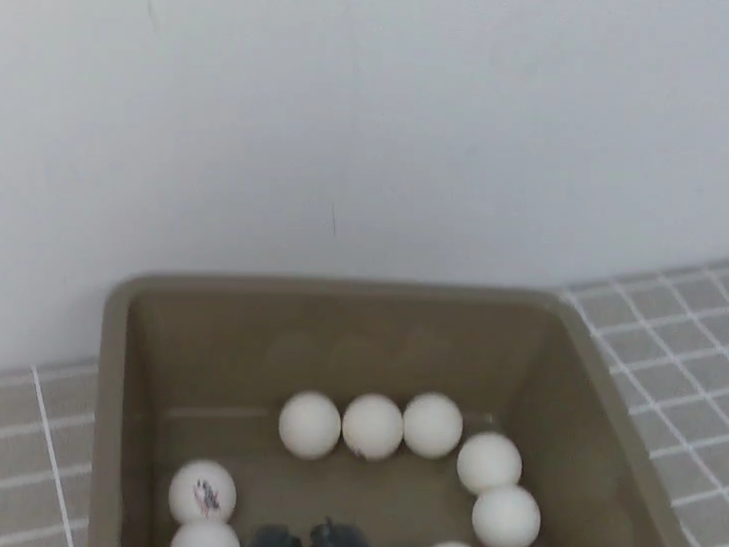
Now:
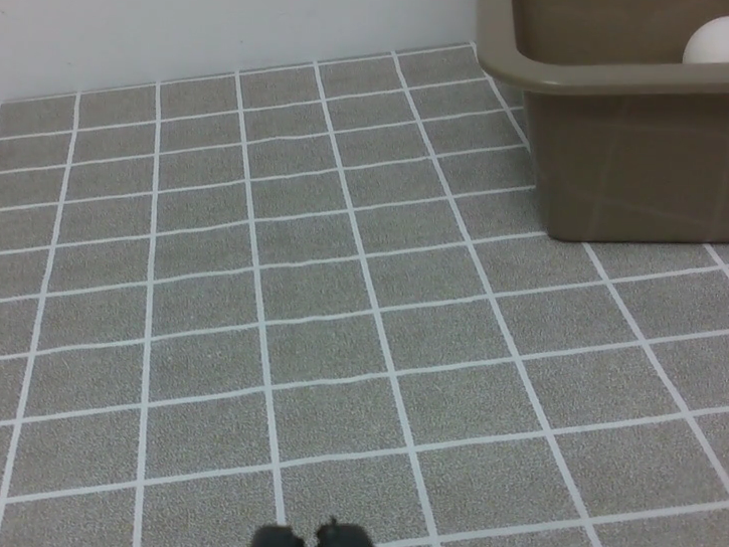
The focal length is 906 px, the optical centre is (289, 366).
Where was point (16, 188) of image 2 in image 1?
out of view
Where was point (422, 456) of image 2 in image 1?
out of view
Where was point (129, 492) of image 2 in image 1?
out of view
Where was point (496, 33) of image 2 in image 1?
[104, 545]
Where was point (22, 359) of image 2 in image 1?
out of view
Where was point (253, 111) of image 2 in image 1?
out of view
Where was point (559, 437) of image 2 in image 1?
out of view
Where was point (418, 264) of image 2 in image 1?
out of view
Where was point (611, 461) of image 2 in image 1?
out of view
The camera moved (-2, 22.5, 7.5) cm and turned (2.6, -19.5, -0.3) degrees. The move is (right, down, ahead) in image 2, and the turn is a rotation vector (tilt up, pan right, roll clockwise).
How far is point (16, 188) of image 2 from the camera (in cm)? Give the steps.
In image 1: out of view, so can't triangulate
Depth ≈ 47.2 cm
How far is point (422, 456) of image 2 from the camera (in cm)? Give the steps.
In image 1: out of view, so can't triangulate
Depth ≈ 31.2 cm
